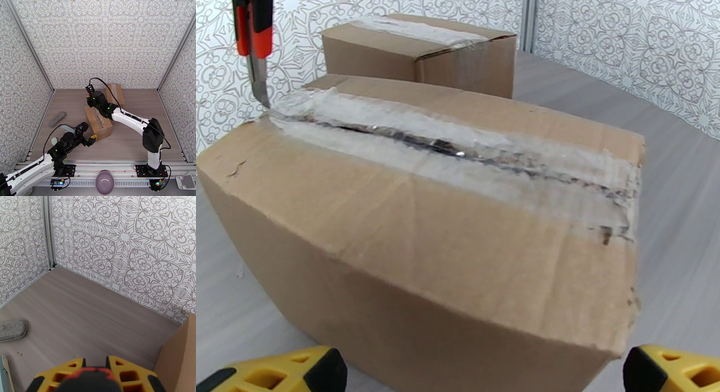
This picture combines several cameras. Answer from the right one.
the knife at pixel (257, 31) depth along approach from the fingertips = 103 mm
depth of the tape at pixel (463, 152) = 139 mm
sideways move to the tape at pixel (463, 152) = 10 mm left
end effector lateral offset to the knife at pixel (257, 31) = 128 mm left
